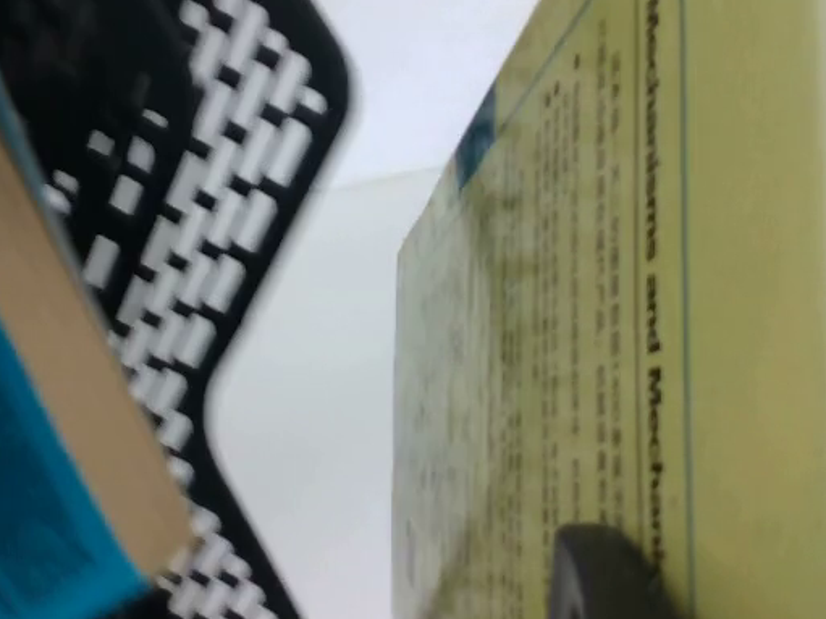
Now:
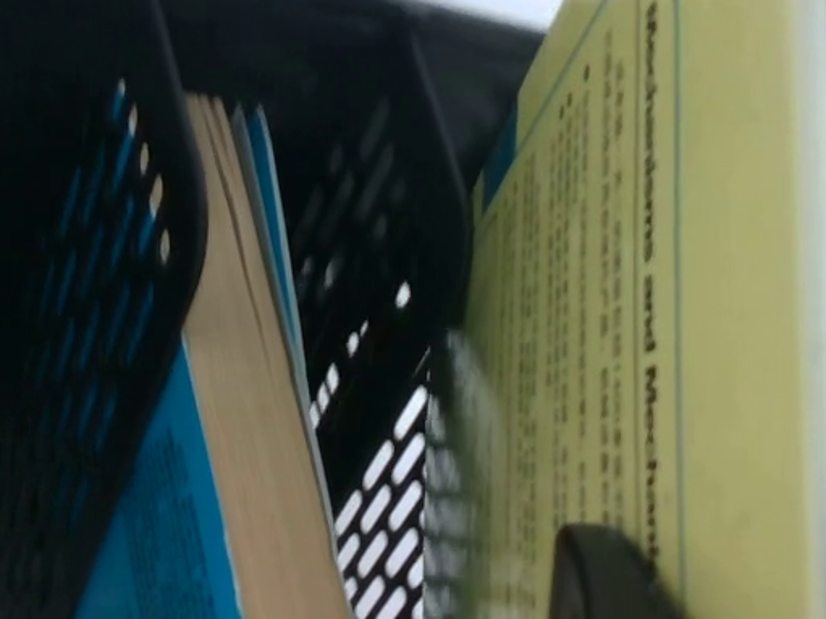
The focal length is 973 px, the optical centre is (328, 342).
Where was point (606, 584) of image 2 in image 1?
on the gripper
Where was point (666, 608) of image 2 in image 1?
on the gripper
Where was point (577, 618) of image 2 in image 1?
on the gripper
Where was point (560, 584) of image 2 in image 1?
on the gripper
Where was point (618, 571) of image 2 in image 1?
on the gripper
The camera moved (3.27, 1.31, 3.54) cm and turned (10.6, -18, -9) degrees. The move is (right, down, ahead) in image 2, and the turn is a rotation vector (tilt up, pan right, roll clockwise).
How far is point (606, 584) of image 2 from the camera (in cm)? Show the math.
Same point in image 1: it moves with the camera, so can't triangulate
Depth ≈ 9.3 cm
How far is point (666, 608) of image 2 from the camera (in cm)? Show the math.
Same point in image 1: it moves with the camera, so can't triangulate
Depth ≈ 8.9 cm
